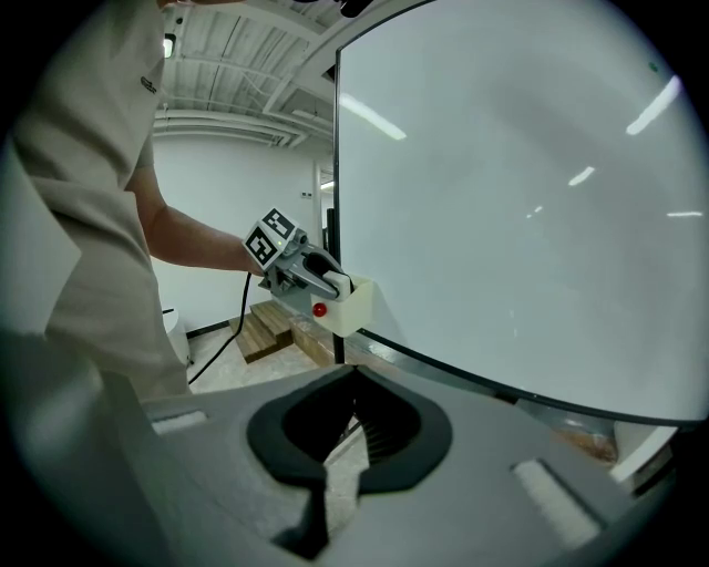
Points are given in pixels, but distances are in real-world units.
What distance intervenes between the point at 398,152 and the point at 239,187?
2.418m

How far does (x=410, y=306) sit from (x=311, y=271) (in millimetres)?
206

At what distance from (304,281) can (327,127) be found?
269.6cm

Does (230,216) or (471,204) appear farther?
(230,216)

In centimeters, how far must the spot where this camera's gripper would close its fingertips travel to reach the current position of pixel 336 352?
48.3

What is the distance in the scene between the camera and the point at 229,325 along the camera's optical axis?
6.337ft

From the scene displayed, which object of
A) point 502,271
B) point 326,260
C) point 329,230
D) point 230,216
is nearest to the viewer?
point 502,271

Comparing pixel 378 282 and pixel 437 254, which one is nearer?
pixel 437 254

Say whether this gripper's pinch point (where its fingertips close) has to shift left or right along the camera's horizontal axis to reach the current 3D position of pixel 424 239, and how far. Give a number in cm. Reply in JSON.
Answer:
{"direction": "right", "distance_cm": 12.9}

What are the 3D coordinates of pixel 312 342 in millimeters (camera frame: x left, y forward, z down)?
(356, 1330, 509)

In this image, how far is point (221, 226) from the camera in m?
1.714

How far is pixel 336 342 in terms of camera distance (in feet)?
1.751

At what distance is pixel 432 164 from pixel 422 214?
9.0cm

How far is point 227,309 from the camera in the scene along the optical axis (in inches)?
75.63

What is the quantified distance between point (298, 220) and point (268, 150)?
1.185m

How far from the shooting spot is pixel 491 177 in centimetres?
18.2

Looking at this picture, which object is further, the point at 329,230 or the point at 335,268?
the point at 329,230

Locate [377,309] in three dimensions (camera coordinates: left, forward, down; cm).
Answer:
(-5.1, 38.5, 6.4)

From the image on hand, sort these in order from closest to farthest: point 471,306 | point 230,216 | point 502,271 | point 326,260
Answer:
point 502,271
point 471,306
point 326,260
point 230,216

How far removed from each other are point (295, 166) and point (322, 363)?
2.779m

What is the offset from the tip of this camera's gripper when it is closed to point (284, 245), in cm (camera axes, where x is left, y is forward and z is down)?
(11.2, 15.6, -11.4)

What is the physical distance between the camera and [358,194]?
1.162 feet

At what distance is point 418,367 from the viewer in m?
0.961

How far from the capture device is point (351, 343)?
4.063 feet

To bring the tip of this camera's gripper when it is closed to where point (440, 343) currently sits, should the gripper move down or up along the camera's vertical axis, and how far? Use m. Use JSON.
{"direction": "down", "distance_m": 0.066}

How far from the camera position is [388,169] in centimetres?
29.2

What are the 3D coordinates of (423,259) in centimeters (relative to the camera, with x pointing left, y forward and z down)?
(-12.3, 28.7, -4.0)
